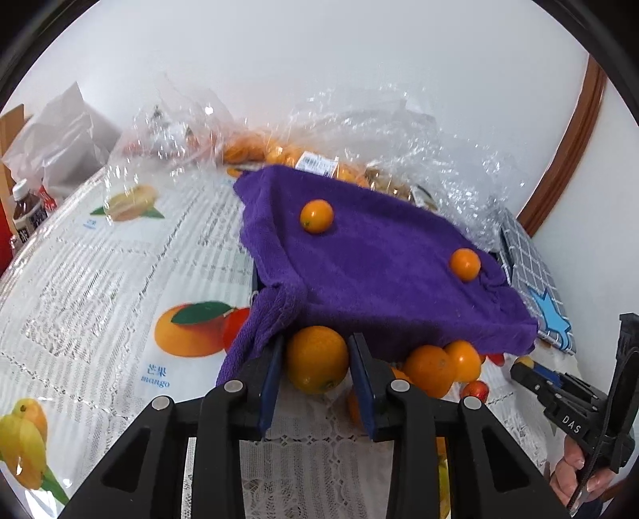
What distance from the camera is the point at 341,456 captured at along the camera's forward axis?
0.11 meters

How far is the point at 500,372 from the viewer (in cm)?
19.0

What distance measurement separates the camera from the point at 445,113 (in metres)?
0.36

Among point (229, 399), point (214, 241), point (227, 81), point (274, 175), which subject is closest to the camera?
point (229, 399)

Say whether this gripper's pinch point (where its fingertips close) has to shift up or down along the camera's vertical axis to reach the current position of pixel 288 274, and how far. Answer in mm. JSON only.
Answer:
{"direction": "up", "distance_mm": 36}

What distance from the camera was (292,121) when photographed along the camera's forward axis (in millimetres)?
337

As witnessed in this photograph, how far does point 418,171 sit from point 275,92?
0.916 feet

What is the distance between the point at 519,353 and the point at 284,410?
282mm

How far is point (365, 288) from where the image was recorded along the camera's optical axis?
0.677 feet

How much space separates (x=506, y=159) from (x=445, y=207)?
130mm

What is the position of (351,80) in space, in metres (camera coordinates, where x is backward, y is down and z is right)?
(-0.322, -0.340, 0.061)

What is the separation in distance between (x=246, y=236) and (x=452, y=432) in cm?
15.6

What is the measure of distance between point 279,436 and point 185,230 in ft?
0.58

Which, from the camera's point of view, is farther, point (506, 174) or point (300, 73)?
point (300, 73)

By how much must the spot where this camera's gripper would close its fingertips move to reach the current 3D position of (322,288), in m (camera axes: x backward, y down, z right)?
(-0.060, -0.026, 0.005)

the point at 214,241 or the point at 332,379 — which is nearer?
the point at 332,379

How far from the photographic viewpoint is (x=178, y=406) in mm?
69

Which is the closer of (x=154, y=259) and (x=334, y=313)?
(x=334, y=313)

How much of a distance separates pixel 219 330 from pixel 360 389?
0.309 feet

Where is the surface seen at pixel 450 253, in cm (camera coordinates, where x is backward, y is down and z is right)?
(-31.9, -3.3, 19.5)

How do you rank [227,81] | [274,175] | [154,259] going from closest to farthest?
[154,259]
[274,175]
[227,81]

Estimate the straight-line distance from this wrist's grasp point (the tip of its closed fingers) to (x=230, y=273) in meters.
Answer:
0.09

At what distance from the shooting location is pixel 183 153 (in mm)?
238

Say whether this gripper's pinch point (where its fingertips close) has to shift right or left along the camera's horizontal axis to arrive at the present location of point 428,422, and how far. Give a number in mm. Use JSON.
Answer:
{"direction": "right", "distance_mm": 34}

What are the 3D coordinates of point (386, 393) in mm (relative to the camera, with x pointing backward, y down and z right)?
(-75, 40, 24)

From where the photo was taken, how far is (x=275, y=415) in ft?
0.38

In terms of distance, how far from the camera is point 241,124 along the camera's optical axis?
0.30m
